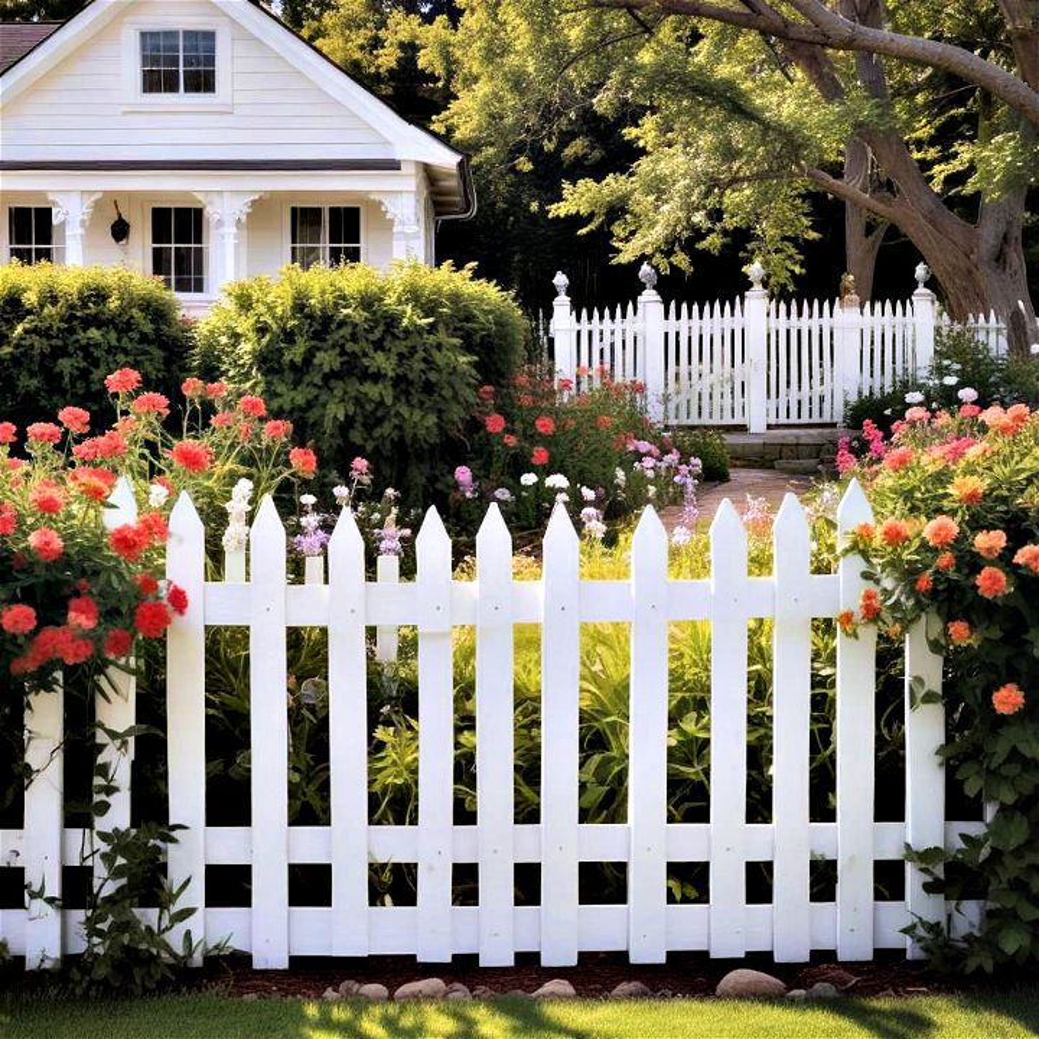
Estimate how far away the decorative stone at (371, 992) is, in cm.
381.8
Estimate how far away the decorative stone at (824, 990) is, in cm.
383.3
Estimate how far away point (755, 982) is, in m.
3.852
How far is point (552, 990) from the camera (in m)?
3.816
